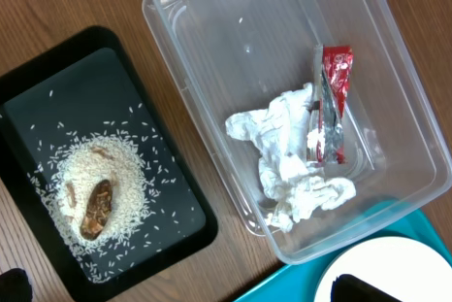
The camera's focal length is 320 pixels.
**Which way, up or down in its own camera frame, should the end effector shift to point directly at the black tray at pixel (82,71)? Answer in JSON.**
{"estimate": "up"}

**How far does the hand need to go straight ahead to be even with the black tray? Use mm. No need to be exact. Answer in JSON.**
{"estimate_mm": 313}

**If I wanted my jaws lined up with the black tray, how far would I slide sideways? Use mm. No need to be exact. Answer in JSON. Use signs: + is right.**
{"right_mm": -117}

